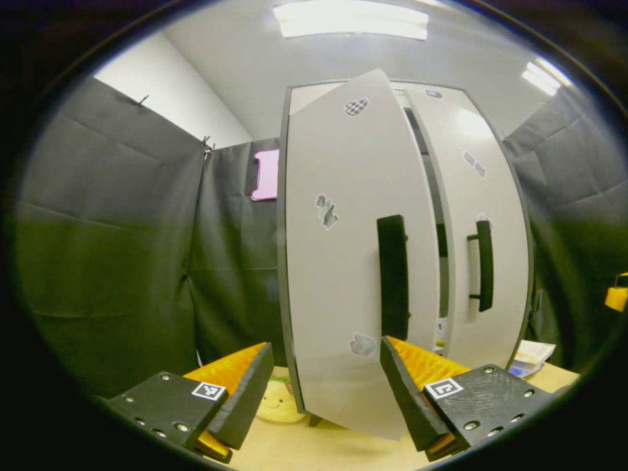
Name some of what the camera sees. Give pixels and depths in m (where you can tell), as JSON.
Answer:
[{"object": "yellow plush toy", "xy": [280, 399]}, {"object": "pale grey shoe cabinet", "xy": [300, 98], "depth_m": 0.466}, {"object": "black handle", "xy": [393, 275]}]

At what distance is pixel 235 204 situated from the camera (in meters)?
1.074

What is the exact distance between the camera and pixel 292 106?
1.531 ft

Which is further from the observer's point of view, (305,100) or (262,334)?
(262,334)

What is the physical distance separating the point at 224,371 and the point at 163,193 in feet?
3.622

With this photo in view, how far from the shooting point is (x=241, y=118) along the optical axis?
230.2 centimetres

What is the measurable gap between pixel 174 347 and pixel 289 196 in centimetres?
99.2

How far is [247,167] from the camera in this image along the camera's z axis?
1132mm

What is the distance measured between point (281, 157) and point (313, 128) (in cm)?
10.3

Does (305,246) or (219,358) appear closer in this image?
(305,246)

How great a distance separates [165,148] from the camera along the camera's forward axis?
83.8 centimetres

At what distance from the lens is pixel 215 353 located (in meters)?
0.875

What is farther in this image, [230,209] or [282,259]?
[230,209]

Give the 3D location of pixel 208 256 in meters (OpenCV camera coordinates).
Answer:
(-0.558, 0.120, 1.000)

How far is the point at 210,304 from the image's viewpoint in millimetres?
937

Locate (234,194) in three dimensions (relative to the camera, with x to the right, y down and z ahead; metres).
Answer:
(-0.445, -0.259, 1.090)

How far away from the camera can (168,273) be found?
828 millimetres

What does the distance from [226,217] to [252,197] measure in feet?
0.618
